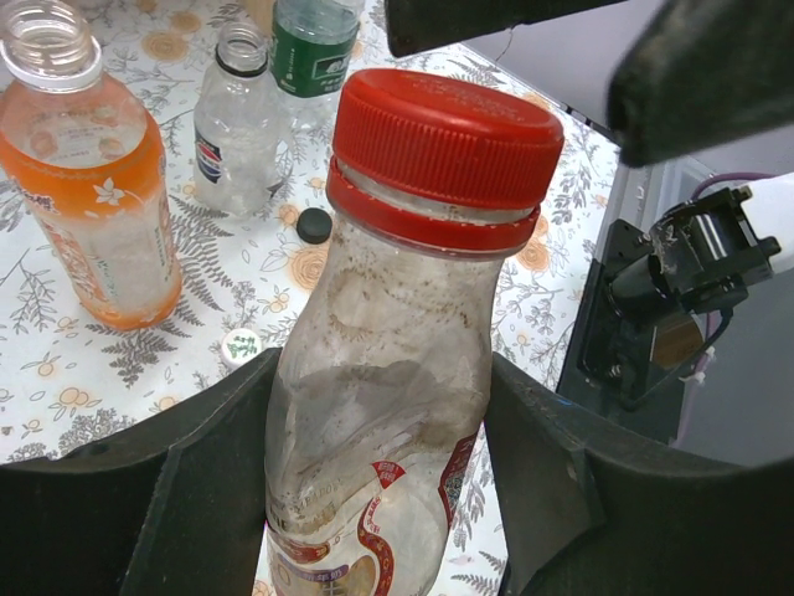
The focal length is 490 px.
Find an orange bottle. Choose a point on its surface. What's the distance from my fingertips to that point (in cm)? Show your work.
Where the fingertips would meet: pixel (382, 361), depth ≈ 14.9 cm
Orange bottle: pixel (81, 143), depth ≈ 18.9 cm
Forward = object depth - fingertip depth = 18.9 - 14.9 = 4.0 cm
Right of the fingertips ≈ -11.9 cm
Down from the fingertips ≈ -8.0 cm
Straight-line distance = √(forward² + right² + down²) = √(4.0² + (-11.9)² + (-8.0)²) = 14.9 cm
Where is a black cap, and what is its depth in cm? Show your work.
Pixel: (315, 222)
Opposite edges: (308, 242), (320, 208)
Size in the image = √((320 - 308)² + (242 - 208)²) = 36 px
Real size ≈ 3.2 cm
Distance from the camera = focal length · real size / size in the image = 490 · 3.2 / 36 = 43.6 cm
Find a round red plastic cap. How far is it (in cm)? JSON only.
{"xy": [442, 139], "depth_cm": 7.2}
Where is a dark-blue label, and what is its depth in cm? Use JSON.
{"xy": [207, 154], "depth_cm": 33.3}
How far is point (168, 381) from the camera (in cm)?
33.6
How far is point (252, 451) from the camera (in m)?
0.113
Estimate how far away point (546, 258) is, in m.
0.490
